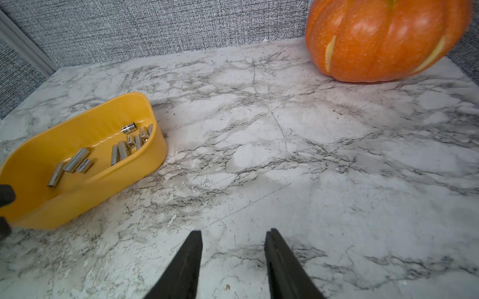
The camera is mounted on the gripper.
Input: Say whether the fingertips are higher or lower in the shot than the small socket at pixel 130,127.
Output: lower
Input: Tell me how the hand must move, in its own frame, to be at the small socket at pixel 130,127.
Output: left 0.220 m, down 0.039 m, forward 0.268 m
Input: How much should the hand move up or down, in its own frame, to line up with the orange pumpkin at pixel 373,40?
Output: up 0.105 m
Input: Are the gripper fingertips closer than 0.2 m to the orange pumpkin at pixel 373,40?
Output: no
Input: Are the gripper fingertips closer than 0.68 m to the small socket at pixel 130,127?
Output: yes
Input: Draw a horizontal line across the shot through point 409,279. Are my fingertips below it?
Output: no
